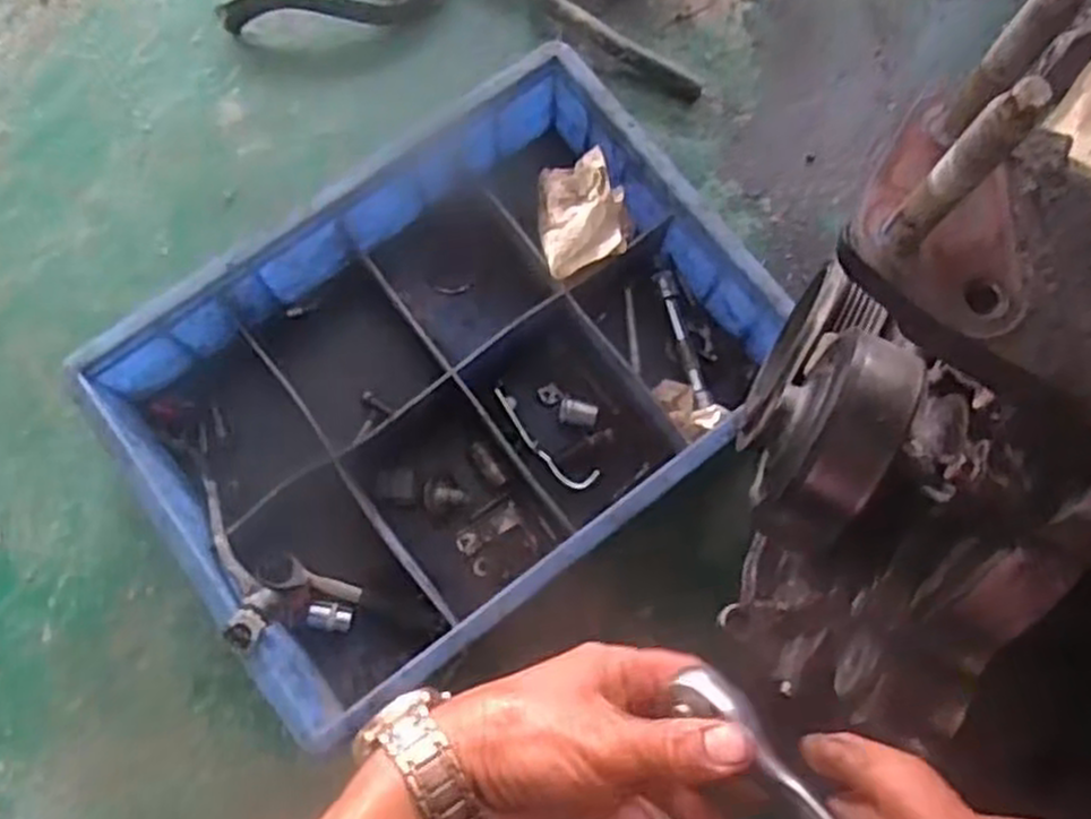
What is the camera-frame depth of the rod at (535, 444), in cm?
67.1
